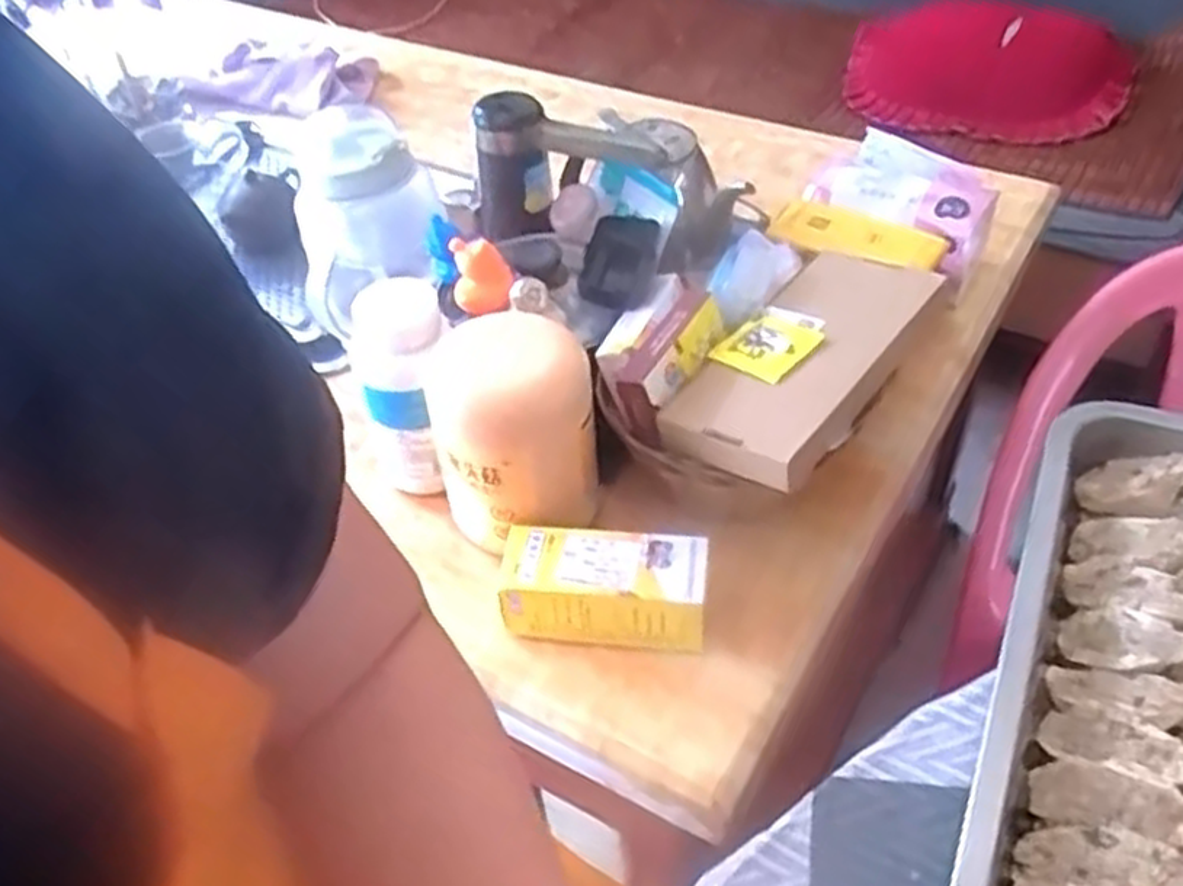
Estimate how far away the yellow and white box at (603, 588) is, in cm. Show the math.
Opposite edges: (500, 577), (706, 593)
True size: about 14.0 cm
Apparent size = sqrt((706 - 500)^2 + (593 - 577)^2) = 207 px
Focal length: about 1010 px
Depth = focal length * true size / apparent size = 1010 * 14.0 / 207 = 68.3 cm
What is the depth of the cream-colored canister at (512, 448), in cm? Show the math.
Opposite edges: (501, 311), (501, 554)
True size: about 17.0 cm
Apparent size = 554 - 311 = 243 px
Depth = focal length * true size / apparent size = 1010 * 17.0 / 243 = 70.7 cm
